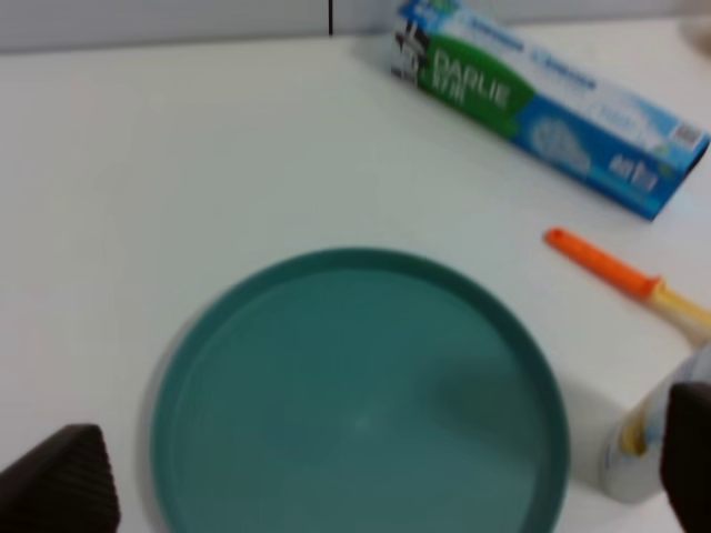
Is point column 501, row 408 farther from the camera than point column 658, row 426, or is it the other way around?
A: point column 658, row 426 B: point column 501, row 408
B
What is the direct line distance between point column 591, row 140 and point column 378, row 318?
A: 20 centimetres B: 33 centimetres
A
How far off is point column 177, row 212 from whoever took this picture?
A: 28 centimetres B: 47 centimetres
B
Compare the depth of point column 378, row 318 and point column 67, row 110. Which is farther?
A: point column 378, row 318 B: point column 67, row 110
B
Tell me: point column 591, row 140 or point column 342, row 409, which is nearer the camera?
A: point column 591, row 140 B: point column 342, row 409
B
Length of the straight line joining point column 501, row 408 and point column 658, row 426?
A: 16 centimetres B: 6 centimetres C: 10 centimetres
C
